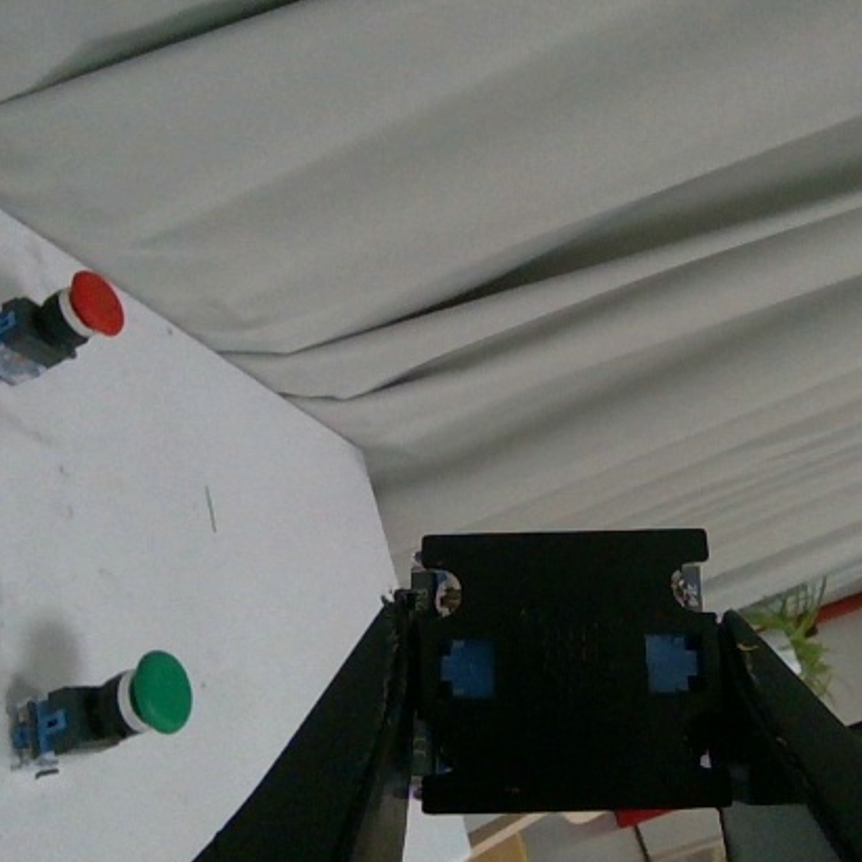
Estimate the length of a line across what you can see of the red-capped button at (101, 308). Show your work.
Physical span: about 3.3 cm
Opposite edges: (74, 281), (120, 327)
Span in pixels = sqrt((120 - 74)^2 + (327 - 281)^2) = 65 px
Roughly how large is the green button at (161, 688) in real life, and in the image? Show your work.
Physical span: about 3.7 cm
Opposite edges: (161, 651), (161, 730)
Span in pixels = 730 - 651 = 79 px
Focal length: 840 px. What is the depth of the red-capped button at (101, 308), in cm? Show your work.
Depth = focal length * physical span / span in pixels = 840 * 3.3 / 65 = 42.6 cm
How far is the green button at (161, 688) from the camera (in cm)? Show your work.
Depth = focal length * physical span / span in pixels = 840 * 3.7 / 79 = 39.3 cm
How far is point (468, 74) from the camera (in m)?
0.485
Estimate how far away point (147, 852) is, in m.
0.438
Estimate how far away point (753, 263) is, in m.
0.763
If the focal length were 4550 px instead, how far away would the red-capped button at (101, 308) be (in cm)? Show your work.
Depth = focal length * physical span / span in pixels = 4550 * 3.3 / 65 = 231.0 cm
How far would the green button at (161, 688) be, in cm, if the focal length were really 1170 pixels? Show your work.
Depth = focal length * physical span / span in pixels = 1170 * 3.7 / 79 = 54.8 cm
